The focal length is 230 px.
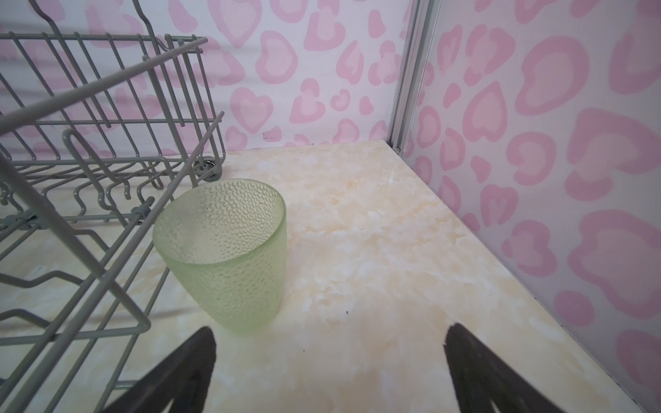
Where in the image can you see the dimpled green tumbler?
[229,257]

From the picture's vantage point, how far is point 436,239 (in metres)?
0.274

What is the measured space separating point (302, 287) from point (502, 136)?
310mm

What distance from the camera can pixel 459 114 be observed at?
0.366 metres

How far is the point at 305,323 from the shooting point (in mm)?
195

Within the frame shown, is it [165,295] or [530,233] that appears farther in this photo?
[530,233]

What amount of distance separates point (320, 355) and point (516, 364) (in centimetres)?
15.2

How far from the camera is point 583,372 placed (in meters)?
0.176

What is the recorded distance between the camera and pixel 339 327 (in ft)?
0.637

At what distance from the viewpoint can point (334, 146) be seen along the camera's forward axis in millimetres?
447

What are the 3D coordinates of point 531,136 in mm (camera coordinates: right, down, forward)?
(237, -79, 271)

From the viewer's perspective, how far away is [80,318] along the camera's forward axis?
0.319 feet

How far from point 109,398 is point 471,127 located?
46.9 cm

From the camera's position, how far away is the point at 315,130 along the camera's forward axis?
473 mm

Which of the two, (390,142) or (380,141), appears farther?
(390,142)

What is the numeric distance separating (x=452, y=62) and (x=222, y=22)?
358mm

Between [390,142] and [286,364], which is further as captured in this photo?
[390,142]

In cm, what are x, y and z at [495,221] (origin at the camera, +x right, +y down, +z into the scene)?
(23.5, 1.7, 32.6)
